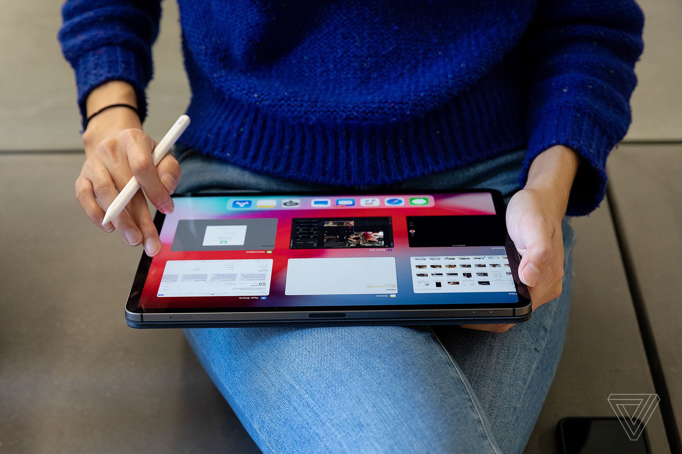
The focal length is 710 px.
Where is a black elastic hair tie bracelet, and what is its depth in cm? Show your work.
Pixel: (109, 107)
Endpoints: (85, 118), (135, 107)
Apparent size = sqrt((135 - 85)^2 + (118 - 107)^2) = 51 px
Physical size ≈ 4.5 cm
Distance = focal length * physical size / apparent size = 710 * 4.5 / 51 = 62.6 cm
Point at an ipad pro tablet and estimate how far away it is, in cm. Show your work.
Pixel: (330, 260)
Endpoints: (139, 266), (518, 258)
Apparent size = sqrt((518 - 139)^2 + (266 - 258)^2) = 379 px
Physical size ≈ 28.2 cm
Distance = focal length * physical size / apparent size = 710 * 28.2 / 379 = 52.8 cm
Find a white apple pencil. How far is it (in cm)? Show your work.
Pixel: (156, 157)
Endpoints: (101, 224), (187, 116)
Apparent size = sqrt((187 - 101)^2 + (224 - 116)^2) = 138 px
Physical size ≈ 10.6 cm
Distance = focal length * physical size / apparent size = 710 * 10.6 / 138 = 54.5 cm
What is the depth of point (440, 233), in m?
0.548
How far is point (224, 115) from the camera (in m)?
0.618
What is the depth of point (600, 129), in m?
0.589
